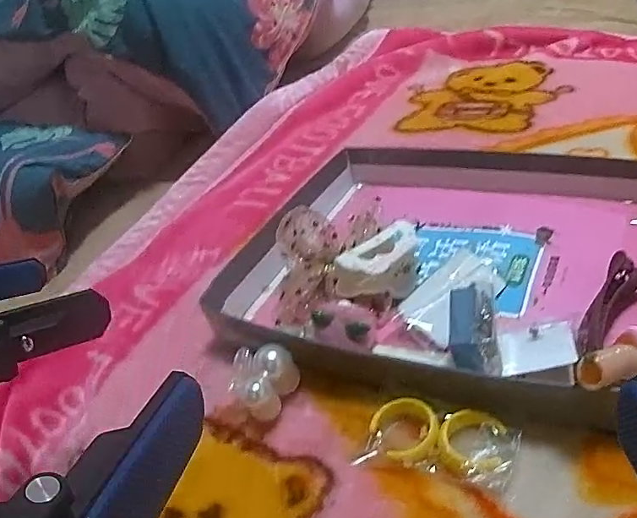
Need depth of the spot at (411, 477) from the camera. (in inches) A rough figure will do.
10 in.

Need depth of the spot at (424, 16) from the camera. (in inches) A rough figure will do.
40 in.

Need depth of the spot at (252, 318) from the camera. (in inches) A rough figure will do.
15 in.

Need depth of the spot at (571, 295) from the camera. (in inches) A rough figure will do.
12 in.

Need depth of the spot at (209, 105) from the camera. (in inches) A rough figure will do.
24 in.

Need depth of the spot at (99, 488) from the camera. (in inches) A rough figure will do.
3 in.

